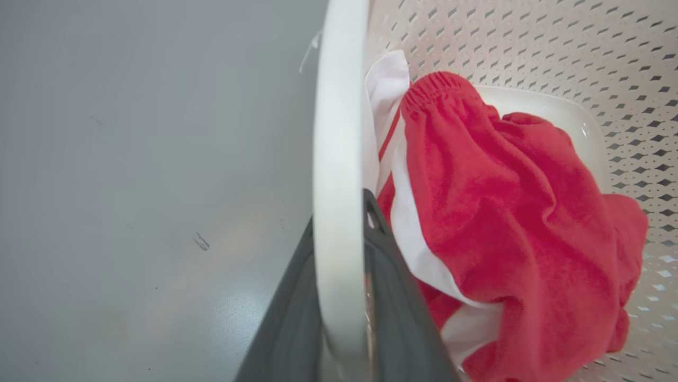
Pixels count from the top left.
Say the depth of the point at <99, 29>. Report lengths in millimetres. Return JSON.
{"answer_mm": 238}
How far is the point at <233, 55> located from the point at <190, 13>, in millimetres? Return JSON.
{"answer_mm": 61}
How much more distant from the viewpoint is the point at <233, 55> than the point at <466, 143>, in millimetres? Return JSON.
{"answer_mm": 117}
